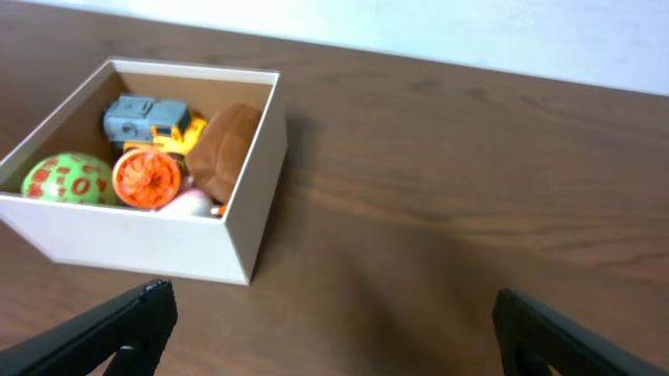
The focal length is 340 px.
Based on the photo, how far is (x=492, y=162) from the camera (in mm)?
418

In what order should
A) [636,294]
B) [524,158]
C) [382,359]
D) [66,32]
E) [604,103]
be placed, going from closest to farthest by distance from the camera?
1. [382,359]
2. [636,294]
3. [524,158]
4. [604,103]
5. [66,32]

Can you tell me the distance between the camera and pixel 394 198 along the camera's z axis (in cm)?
37.5

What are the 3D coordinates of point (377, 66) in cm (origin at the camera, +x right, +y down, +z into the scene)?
(7.6, -19.7, 55.3)

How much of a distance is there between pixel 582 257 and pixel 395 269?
0.621 feet

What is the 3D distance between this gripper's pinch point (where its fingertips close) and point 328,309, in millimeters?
212

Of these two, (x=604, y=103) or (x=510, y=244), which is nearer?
(x=510, y=244)

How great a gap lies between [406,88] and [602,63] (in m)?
0.30

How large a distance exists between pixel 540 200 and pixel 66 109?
490 millimetres

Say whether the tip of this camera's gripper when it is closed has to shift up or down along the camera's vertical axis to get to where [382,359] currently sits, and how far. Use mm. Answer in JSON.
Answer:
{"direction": "down", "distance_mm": 103}

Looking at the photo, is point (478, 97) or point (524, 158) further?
point (478, 97)

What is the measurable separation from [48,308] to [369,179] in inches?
12.81

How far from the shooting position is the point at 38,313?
284mm

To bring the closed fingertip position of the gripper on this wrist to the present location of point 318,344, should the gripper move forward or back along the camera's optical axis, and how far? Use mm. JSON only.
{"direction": "forward", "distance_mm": 180}

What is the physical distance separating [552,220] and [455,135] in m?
0.15

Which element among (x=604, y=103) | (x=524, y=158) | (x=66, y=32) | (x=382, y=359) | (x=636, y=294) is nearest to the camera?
(x=382, y=359)

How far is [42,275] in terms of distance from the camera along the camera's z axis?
30.7 centimetres

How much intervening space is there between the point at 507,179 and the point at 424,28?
0.935 ft

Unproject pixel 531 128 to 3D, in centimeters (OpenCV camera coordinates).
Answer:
(27.4, -7.9, 46.1)

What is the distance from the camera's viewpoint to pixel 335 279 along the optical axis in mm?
312

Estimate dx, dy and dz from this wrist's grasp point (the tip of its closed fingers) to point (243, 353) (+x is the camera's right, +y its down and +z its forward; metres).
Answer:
(-0.070, 0.098, 0.174)

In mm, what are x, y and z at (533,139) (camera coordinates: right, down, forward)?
(269, -63, 448)

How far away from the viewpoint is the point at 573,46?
506mm

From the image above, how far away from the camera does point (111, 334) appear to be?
2.73 inches

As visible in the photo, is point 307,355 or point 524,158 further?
point 524,158

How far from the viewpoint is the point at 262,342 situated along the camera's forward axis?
0.902ft

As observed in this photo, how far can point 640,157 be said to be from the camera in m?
0.43
